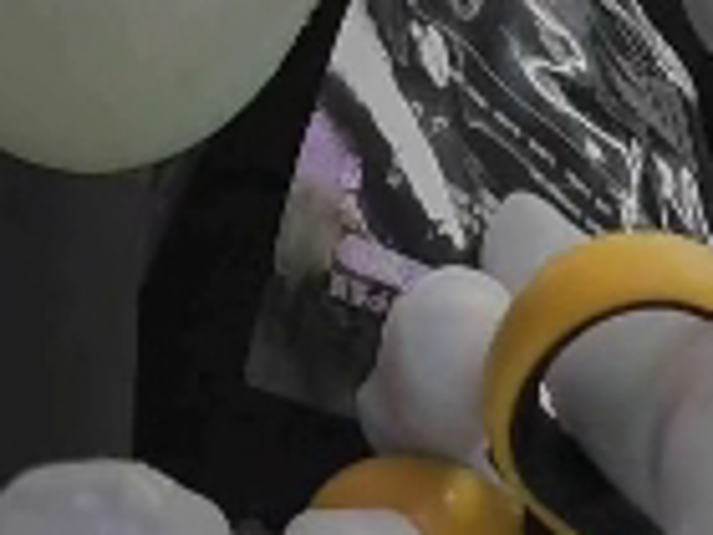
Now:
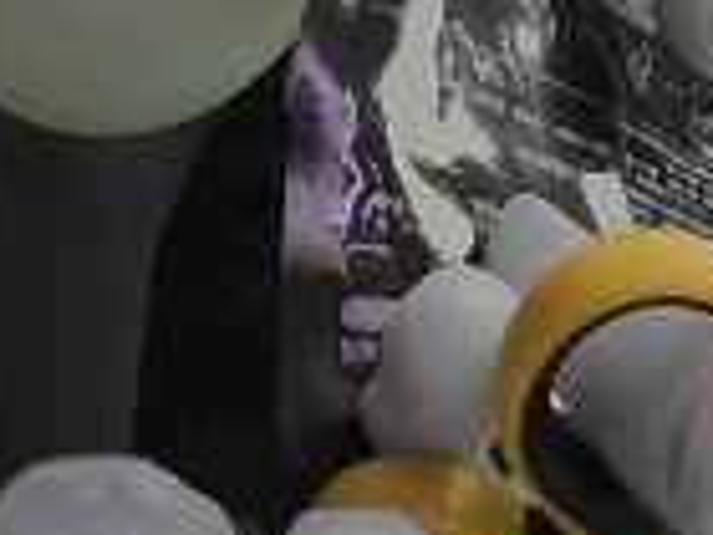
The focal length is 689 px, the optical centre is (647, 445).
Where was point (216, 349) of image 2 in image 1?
[200, 396]
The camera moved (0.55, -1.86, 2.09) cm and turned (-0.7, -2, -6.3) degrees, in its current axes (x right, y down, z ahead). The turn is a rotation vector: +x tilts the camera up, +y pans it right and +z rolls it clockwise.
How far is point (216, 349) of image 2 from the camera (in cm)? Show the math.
Match in image 1: (200, 396)
Lens distortion: too large to triangulate
Estimated depth ≈ 59.2 cm
